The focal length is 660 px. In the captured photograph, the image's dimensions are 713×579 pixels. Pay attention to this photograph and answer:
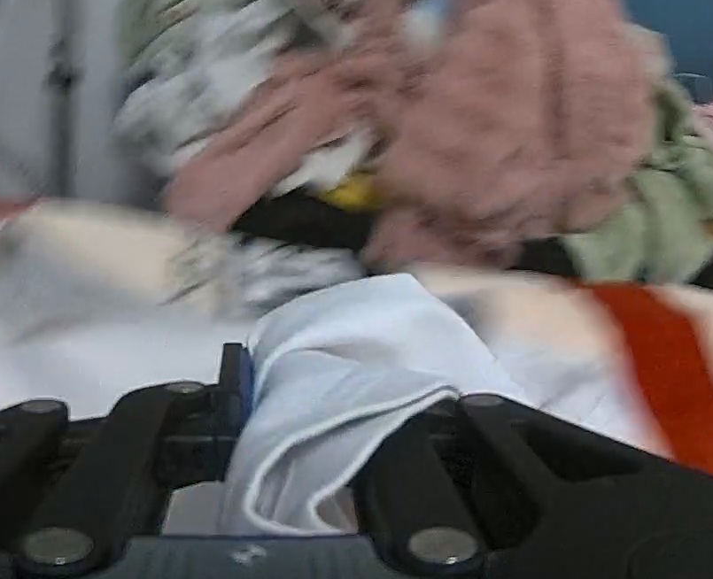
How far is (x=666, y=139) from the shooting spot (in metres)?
1.097

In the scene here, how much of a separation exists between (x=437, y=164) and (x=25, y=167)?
885 mm

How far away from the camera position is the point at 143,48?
3.382ft

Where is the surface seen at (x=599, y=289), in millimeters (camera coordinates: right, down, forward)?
(148, 4, 383)

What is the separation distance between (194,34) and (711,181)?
0.896 m

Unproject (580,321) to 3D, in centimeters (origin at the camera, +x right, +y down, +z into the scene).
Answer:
(12.3, 2.0, 34.7)

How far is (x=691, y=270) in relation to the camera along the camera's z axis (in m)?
0.971

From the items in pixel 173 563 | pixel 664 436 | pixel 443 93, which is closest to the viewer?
pixel 173 563

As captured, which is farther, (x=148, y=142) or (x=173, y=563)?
(x=148, y=142)

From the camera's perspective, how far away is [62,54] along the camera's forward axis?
93.6cm

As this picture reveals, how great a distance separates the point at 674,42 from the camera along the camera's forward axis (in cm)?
154.0

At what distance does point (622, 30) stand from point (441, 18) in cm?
33.5

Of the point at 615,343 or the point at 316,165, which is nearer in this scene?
the point at 615,343

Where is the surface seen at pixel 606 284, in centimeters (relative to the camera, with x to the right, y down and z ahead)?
(15.9, 0.1, 39.7)

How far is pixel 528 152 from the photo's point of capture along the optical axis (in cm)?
84.4

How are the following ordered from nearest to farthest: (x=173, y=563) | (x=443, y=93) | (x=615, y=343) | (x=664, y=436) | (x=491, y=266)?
(x=173, y=563) → (x=664, y=436) → (x=615, y=343) → (x=443, y=93) → (x=491, y=266)

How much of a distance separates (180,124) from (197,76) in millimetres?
72

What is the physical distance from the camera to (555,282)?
379 millimetres

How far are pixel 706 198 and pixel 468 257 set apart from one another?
0.508m

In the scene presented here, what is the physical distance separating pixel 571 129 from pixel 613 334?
0.624 m

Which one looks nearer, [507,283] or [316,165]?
[507,283]

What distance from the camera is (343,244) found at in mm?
873

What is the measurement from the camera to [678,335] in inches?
14.44
